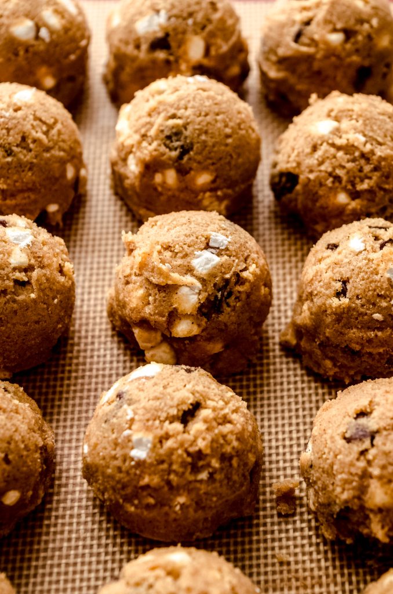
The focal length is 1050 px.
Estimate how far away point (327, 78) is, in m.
0.301
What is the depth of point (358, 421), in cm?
23.6
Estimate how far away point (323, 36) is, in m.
0.295
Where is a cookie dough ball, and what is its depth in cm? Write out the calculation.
Position in the image: (172, 453)
Edges: (101, 398), (250, 511)
Size in the image = sqrt((250 - 101)**2 + (511 - 398)**2) = 187 px
Actual size ~ 4.2 cm
Depth = focal length * actual size / size in the image = 1050 * 4.2 / 187 = 23.6 cm
